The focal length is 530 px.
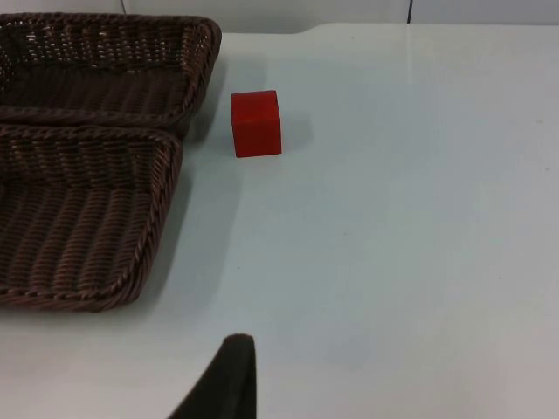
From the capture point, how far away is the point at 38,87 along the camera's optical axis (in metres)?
0.648

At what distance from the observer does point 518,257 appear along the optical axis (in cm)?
47.4

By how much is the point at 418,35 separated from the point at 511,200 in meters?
0.304

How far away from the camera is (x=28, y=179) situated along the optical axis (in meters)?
0.545

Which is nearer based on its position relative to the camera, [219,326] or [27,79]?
[219,326]

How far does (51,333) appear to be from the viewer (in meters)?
0.446

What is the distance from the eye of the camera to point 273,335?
17.11 inches

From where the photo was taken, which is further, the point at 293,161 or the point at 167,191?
the point at 293,161

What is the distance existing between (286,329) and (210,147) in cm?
24.3

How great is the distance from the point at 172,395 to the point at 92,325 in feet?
0.323

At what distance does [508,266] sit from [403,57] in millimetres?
332

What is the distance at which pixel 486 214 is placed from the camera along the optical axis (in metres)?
0.507

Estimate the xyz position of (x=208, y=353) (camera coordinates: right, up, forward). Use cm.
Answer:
(-5.6, -10.3, 42.8)

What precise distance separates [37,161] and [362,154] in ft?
1.089

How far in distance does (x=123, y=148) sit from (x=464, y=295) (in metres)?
0.338

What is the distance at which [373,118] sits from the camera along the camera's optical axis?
0.607 m

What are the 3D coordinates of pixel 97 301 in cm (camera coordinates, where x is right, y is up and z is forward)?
(-13.3, -5.7, 39.4)

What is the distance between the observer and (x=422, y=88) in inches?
25.10

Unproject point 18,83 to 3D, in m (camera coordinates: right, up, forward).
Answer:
(-0.316, 0.173, 0.655)

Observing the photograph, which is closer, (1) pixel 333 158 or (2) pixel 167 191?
(2) pixel 167 191

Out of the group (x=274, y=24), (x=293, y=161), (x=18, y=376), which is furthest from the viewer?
(x=274, y=24)

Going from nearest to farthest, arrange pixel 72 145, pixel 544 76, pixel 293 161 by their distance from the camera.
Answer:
pixel 72 145 < pixel 293 161 < pixel 544 76

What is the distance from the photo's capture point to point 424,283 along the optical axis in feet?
1.510
